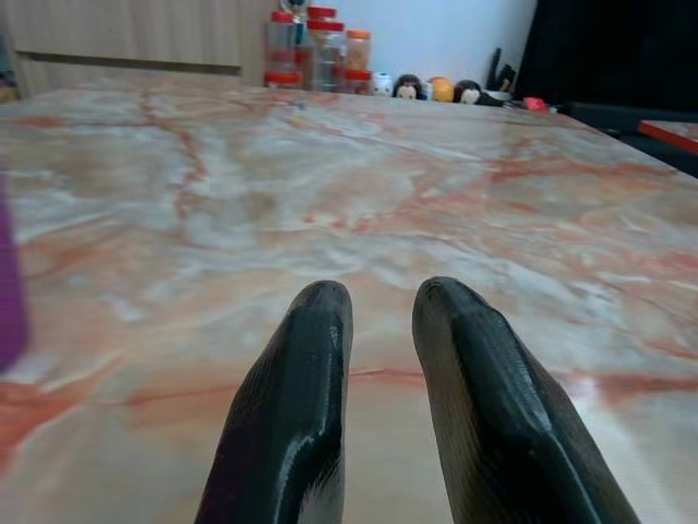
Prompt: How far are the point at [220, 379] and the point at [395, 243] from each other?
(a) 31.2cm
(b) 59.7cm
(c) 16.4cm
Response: (c)

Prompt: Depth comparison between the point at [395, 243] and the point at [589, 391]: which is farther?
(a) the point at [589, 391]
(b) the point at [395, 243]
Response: (b)

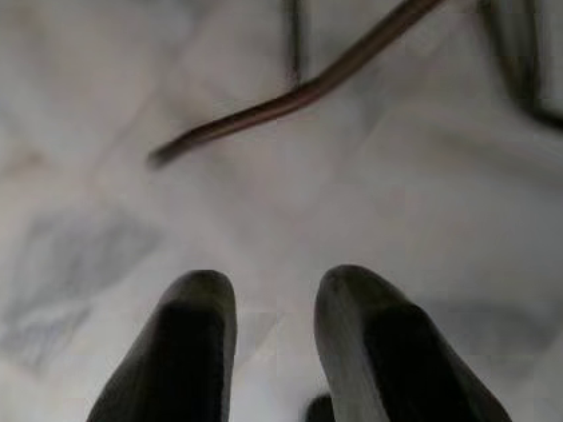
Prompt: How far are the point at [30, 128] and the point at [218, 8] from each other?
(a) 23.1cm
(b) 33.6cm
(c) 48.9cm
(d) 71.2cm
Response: (b)

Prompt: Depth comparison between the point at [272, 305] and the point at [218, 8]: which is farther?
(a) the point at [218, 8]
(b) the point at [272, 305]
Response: (a)

